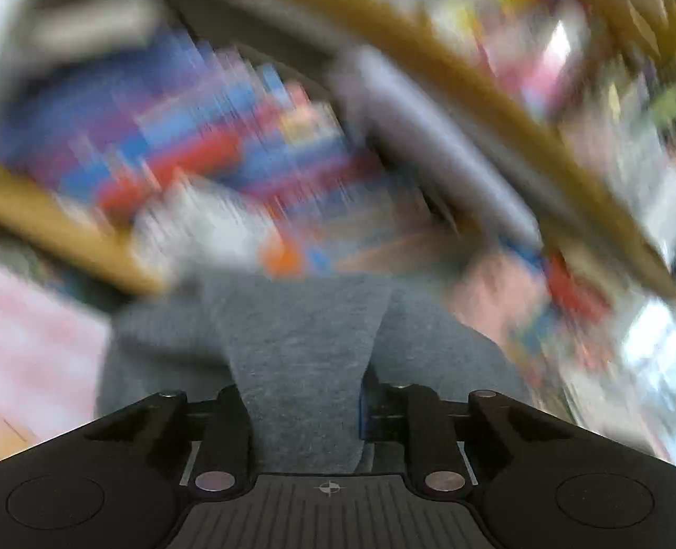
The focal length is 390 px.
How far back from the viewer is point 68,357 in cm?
22.4

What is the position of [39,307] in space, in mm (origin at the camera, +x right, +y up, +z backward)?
(-234, -26, -242)

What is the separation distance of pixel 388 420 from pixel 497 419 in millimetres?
26

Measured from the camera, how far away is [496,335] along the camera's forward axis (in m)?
0.360

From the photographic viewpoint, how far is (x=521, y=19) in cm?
31.8

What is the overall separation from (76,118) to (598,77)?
575 mm

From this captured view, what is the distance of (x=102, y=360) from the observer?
244 millimetres

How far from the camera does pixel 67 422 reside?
184 mm

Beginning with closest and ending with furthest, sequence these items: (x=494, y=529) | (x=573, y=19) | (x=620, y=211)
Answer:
(x=494, y=529)
(x=573, y=19)
(x=620, y=211)

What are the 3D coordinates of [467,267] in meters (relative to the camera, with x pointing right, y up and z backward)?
(0.144, 0.007, -0.421)

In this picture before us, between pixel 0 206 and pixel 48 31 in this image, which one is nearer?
pixel 48 31

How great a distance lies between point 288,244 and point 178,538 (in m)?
0.285

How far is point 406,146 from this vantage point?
1.020ft

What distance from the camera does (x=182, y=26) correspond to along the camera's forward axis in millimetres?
302

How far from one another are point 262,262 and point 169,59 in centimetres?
20.6

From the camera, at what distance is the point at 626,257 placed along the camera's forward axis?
1.535ft

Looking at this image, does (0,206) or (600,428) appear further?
(600,428)

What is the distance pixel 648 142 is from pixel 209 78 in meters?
0.451

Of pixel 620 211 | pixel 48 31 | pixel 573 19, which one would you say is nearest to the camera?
pixel 48 31

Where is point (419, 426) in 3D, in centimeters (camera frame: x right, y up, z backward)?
(1.8, -3.3, -7.8)

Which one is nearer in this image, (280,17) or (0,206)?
(0,206)

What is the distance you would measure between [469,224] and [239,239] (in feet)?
0.776

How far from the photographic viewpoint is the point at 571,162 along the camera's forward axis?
1.056 feet
